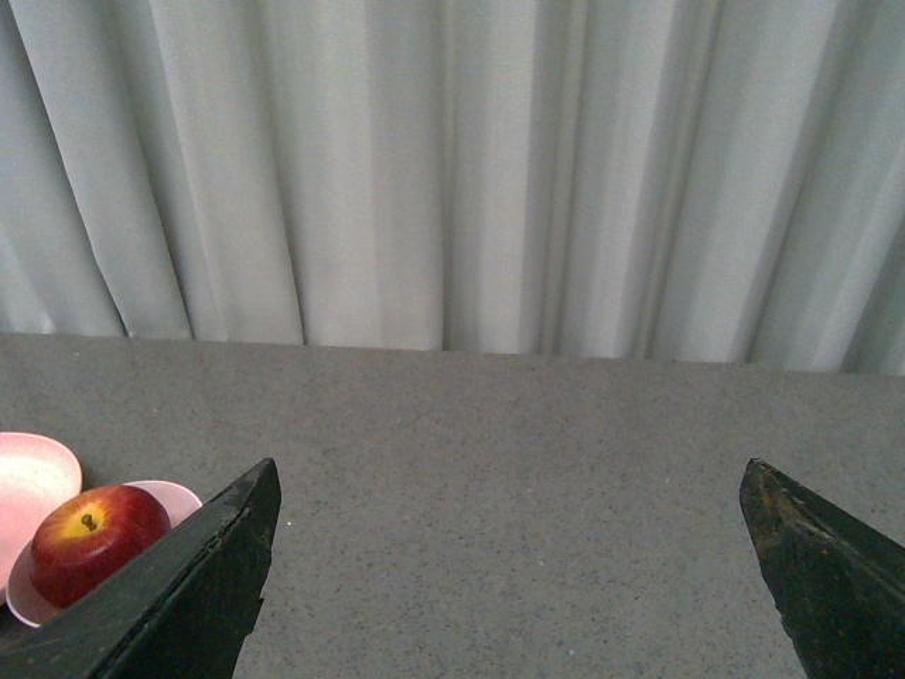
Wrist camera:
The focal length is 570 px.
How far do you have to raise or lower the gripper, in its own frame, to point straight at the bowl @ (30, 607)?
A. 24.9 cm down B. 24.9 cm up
A.
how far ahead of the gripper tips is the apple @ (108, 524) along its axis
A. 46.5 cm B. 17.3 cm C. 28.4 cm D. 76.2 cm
B.
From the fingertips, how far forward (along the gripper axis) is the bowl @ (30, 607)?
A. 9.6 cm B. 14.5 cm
B.
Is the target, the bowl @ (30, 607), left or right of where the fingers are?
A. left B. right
A.
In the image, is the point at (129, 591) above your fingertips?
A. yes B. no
B.
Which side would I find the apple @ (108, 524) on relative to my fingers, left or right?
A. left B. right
A.
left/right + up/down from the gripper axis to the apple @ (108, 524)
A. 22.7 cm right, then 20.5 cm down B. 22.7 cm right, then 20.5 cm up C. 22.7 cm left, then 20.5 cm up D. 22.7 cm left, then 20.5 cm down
D.
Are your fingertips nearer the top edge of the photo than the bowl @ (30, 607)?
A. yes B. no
A.
